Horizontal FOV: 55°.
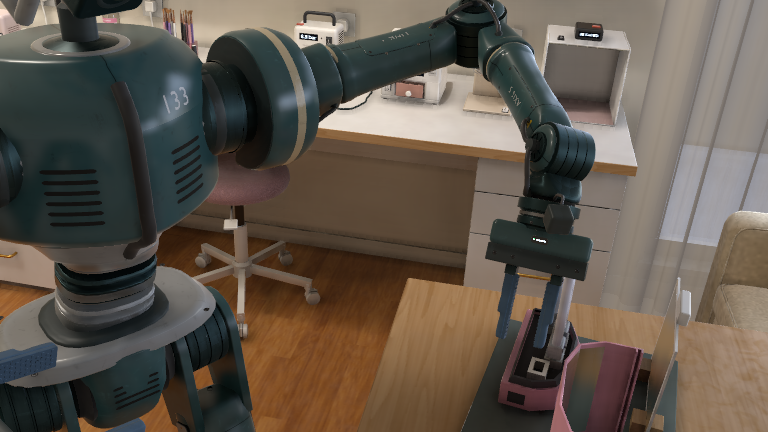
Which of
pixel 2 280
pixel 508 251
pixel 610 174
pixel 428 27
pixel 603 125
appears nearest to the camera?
pixel 508 251

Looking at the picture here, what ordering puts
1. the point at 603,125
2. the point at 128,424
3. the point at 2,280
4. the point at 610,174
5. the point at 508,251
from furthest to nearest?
1. the point at 2,280
2. the point at 603,125
3. the point at 610,174
4. the point at 508,251
5. the point at 128,424

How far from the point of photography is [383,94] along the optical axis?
2.353m

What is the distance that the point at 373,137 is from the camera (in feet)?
6.879

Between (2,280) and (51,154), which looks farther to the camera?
(2,280)

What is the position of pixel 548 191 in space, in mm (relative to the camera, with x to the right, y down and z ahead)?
(180, -27, 804)

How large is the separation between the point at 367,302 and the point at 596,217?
0.978 metres

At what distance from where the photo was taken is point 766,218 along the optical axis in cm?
218.5

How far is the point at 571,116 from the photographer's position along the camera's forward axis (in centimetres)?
228.7

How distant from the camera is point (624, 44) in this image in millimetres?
2170

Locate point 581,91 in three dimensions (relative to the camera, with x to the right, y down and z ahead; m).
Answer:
(0.652, -0.411, 2.424)

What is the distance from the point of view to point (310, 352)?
2475 millimetres

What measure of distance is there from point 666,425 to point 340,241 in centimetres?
213.0

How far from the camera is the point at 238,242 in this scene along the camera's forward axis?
103.53 inches

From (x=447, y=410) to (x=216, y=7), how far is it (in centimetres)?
210.3

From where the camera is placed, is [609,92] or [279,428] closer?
[279,428]

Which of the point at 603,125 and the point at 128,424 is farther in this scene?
the point at 603,125

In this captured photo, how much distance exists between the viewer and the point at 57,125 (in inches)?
28.79

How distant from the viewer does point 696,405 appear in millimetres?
1063

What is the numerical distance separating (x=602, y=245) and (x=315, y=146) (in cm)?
119.4

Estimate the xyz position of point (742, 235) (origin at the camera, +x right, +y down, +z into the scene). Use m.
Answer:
(1.058, 0.058, 2.169)

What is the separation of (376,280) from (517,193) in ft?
3.008

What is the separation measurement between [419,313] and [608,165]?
0.986 m
